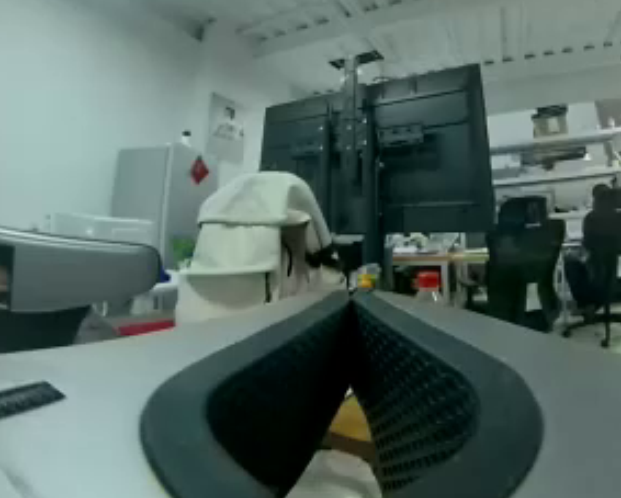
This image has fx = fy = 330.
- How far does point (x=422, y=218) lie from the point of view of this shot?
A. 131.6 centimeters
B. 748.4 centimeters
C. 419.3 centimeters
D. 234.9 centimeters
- A. 131.6 centimeters
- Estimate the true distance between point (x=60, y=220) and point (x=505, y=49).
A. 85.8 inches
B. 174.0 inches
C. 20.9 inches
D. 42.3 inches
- B. 174.0 inches
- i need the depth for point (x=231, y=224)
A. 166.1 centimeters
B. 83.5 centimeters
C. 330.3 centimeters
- B. 83.5 centimeters
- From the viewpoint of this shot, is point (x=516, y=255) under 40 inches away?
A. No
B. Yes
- A. No
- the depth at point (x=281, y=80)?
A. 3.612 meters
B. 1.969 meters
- A. 3.612 meters
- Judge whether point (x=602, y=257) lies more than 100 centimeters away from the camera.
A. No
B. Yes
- B. Yes
